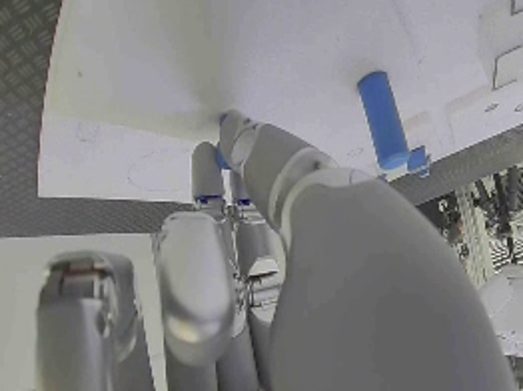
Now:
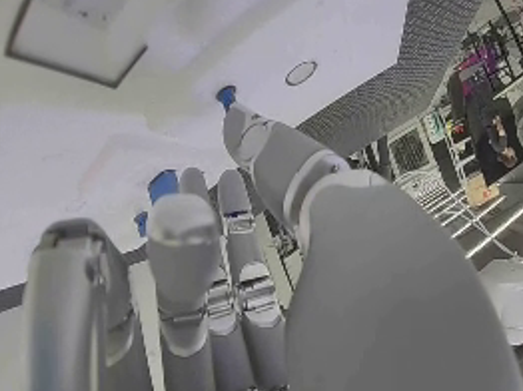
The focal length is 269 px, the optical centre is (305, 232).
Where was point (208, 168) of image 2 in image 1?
[433, 154]
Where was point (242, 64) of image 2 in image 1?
[508, 92]
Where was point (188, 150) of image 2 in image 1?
[443, 136]
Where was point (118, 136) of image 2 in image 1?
[430, 110]
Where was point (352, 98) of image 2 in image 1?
out of view
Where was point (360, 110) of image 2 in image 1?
[522, 137]
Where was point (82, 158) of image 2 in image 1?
[403, 116]
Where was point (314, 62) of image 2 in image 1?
out of view
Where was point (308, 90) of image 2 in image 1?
[515, 116]
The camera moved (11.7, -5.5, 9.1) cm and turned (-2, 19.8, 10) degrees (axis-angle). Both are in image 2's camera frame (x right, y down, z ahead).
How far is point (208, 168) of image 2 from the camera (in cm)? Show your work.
Same point in image 1: (433, 154)
Lens distortion: too large to triangulate
Depth: about 23.0 cm
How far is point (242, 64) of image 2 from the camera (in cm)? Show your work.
Same point in image 1: (508, 92)
Lens distortion: too large to triangulate
Depth: about 12.8 cm
